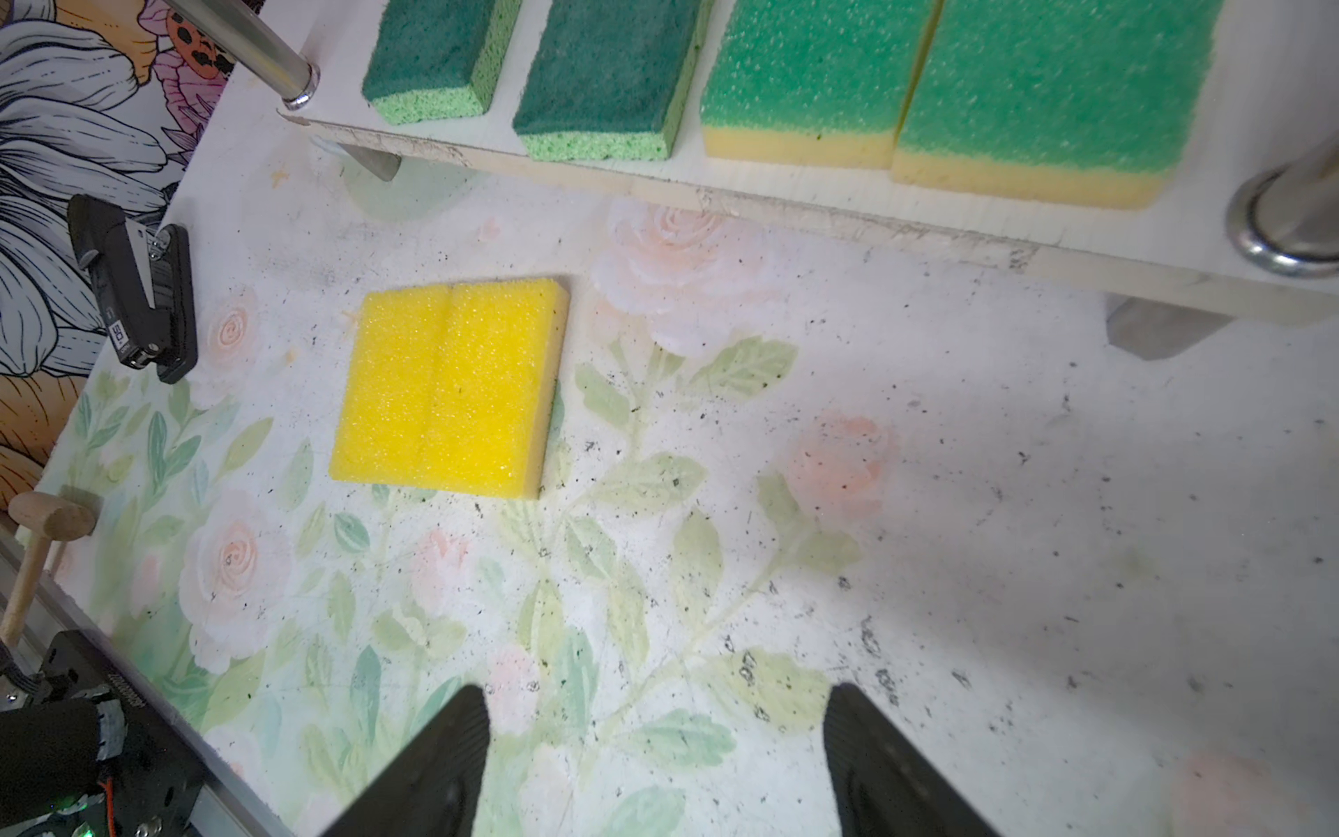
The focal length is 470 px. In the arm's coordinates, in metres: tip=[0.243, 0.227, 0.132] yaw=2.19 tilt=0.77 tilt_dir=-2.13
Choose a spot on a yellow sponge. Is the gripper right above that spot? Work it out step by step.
Yellow sponge: at (453, 370)
Spot straight below the gripper: (748, 627)
Offset right in the picture ≈ -0.159 m
Offset up in the picture ≈ 0.127 m
Picture right, in the arm's axes = (cos(yaw), sin(yaw)) = (cos(2.19), sin(2.19)) = (-0.580, 0.814)
Picture up, in the arm's axes = (-sin(yaw), cos(yaw)) = (-0.814, -0.580)
Move = offset right × picture right + offset up × picture up = -0.159 × (-0.580, 0.814) + 0.127 × (-0.814, -0.580) = (-0.011, -0.203) m
New position = tip + move = (0.243, 0.227) + (-0.011, -0.203) = (0.232, 0.024) m
Length of the move = √((-0.011)² + (-0.203)²) = 0.203 m
Lined up (within 0.02 m)? 0.203 ≥ 0.02, so no
